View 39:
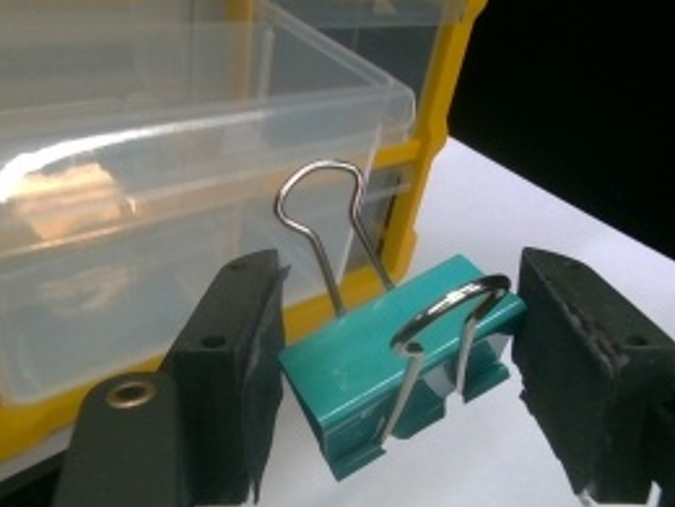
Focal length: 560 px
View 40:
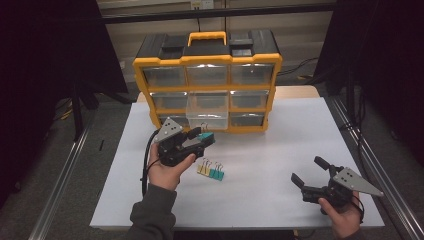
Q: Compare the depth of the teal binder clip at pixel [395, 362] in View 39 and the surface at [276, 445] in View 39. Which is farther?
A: the surface at [276, 445] in View 39
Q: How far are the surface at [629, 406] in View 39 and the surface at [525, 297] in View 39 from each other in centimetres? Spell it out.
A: three centimetres
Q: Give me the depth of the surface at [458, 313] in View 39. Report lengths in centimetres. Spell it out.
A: nine centimetres
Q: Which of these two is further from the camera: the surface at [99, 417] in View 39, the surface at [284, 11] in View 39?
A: the surface at [284, 11] in View 39
